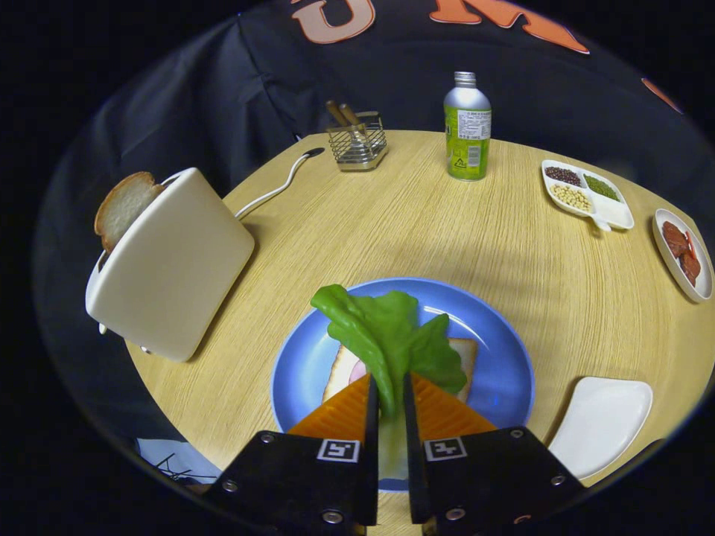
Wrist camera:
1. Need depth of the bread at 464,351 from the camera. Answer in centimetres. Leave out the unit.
16.2
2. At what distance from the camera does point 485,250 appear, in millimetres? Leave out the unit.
240
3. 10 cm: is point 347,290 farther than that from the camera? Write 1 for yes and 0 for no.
1
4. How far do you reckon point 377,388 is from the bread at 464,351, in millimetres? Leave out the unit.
79
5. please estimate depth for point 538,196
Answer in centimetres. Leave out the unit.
26.6
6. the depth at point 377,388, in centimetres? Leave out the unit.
12.4
